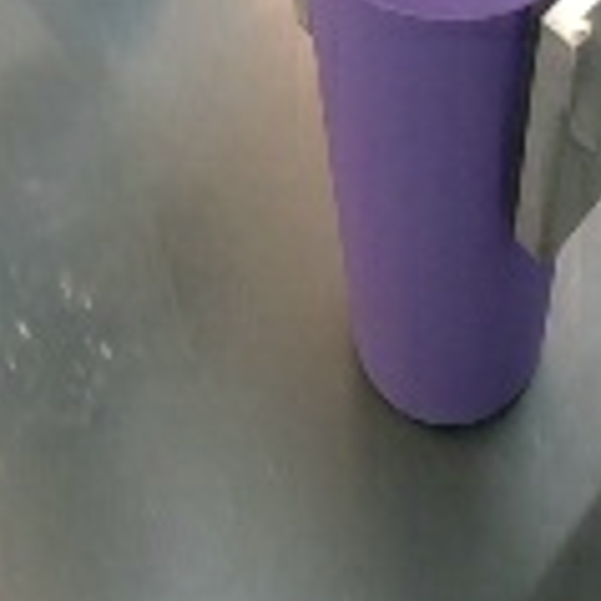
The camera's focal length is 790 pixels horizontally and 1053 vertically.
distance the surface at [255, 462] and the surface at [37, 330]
2.7 inches.

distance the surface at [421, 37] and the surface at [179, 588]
4.7 inches.

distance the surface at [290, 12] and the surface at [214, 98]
1.4 inches.

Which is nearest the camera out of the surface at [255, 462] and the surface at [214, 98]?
The surface at [255, 462].

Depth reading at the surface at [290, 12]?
10.1 inches.

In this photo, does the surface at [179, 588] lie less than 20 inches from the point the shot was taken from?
Yes.

